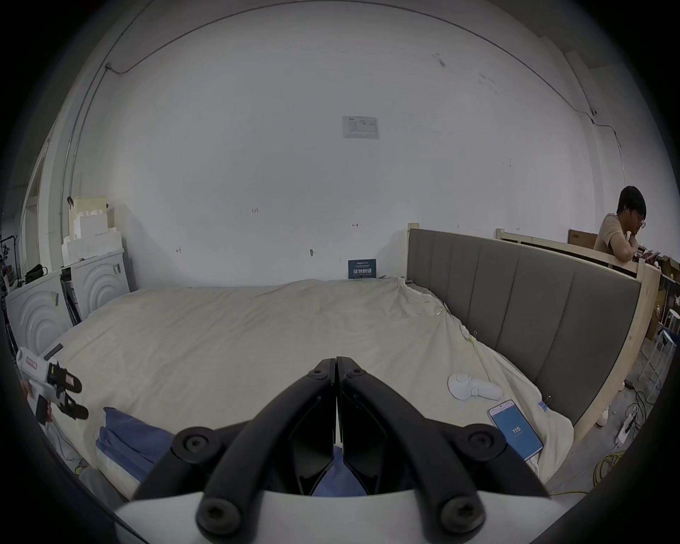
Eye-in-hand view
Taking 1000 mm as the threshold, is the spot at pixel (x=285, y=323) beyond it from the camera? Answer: Nope
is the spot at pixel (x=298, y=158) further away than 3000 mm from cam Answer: Nope
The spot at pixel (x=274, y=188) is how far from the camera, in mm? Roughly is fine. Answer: 1098
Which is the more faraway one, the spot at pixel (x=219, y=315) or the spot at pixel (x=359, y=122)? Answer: spot at pixel (x=359, y=122)
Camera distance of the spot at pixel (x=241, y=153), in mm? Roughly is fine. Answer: 1019
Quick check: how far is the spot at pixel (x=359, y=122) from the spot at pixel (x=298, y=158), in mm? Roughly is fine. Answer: 449
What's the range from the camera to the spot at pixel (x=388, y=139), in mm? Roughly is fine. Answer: 1066
